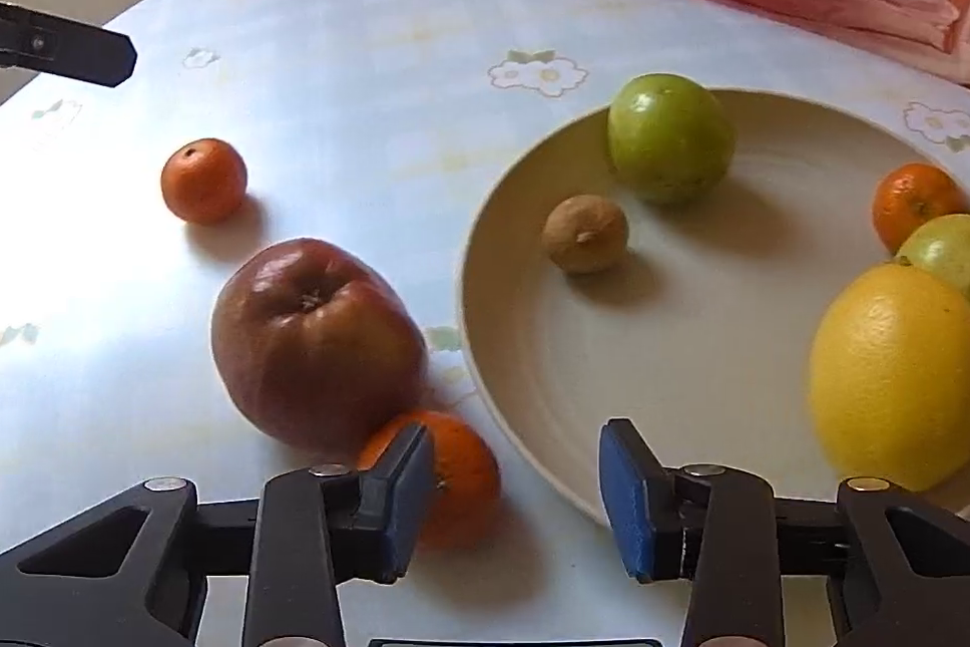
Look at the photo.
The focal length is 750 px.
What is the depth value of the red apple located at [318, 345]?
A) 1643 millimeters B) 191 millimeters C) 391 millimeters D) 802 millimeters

B

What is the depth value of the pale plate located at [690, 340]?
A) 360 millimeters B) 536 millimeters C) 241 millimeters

C

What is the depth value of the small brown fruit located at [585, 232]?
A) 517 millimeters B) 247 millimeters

B

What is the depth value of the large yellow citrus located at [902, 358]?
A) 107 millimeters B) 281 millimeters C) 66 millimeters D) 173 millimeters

D

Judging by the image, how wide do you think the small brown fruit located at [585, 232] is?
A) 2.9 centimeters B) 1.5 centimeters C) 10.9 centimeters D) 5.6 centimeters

A

